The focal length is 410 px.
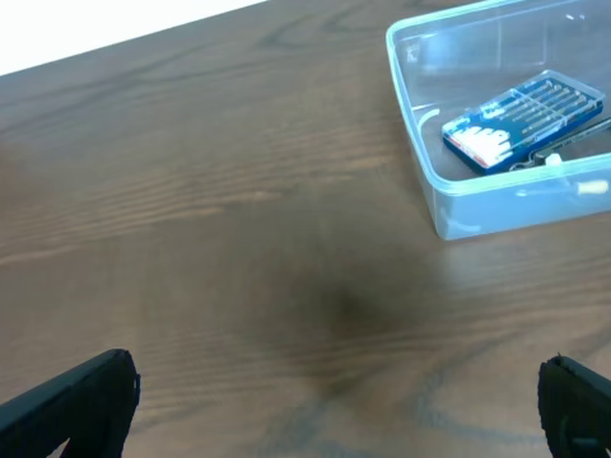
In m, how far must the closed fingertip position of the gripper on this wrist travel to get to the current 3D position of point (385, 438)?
0.232

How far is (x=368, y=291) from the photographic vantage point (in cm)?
34.6

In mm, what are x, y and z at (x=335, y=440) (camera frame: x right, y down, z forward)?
(22, 153, 297)

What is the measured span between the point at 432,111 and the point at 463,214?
0.159 meters

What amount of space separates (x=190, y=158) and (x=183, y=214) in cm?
7.5

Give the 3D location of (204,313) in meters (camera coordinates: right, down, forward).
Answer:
(-0.088, 0.075, 0.373)

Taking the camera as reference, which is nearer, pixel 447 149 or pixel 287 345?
pixel 287 345

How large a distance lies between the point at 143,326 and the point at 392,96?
1.128ft

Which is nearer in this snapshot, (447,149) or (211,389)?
(211,389)

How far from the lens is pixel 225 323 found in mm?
363

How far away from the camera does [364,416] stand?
30.0cm

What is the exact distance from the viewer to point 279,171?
0.435 metres

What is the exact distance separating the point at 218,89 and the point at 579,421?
521 mm

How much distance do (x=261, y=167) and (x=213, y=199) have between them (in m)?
0.060

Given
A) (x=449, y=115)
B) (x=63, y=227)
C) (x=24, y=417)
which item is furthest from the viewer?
(x=63, y=227)

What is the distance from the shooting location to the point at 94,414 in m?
0.085

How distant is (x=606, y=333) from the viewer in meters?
0.285

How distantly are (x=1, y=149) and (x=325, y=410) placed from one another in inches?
21.12

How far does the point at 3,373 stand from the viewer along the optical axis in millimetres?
393

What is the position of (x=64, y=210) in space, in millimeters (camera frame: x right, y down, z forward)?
(-267, -21, 479)

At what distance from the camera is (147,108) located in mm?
538

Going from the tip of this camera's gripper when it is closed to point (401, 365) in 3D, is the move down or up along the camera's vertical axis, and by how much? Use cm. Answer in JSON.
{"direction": "down", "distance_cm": 7.1}

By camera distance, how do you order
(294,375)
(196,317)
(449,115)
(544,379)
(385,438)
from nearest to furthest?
(544,379) < (385,438) < (294,375) < (196,317) < (449,115)

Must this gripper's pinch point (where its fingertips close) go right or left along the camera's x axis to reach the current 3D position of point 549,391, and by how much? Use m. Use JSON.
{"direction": "right", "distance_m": 0.047}

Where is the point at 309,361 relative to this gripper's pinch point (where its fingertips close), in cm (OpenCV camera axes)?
(-0.3, 7.2, 23.4)

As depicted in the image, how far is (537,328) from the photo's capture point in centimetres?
29.9

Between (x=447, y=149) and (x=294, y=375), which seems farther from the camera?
(x=447, y=149)
